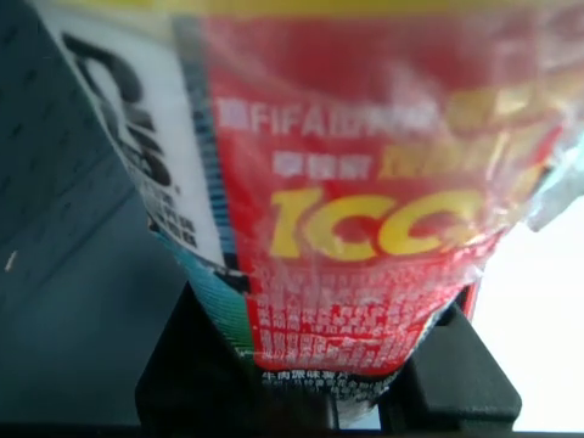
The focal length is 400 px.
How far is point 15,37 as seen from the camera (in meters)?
0.214

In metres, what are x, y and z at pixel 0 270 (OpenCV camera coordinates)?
(-0.195, 0.035, 0.252)

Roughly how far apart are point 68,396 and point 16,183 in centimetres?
13.9

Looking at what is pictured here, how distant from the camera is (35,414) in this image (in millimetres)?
231

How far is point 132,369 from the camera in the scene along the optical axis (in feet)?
0.829

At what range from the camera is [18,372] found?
243 millimetres

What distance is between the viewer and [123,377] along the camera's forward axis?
0.816 ft

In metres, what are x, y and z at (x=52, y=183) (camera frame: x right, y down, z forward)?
(-0.167, -0.025, 0.267)

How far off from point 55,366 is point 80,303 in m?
0.046

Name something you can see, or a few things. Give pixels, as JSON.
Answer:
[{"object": "can", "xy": [370, 219]}]

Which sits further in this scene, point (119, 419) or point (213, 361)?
point (119, 419)

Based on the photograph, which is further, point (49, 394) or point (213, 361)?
point (49, 394)

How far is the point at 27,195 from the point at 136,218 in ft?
0.299

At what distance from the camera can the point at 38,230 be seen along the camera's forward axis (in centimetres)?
26.9

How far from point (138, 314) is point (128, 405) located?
62 mm

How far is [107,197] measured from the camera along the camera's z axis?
1.042ft

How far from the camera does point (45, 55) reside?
0.766 feet
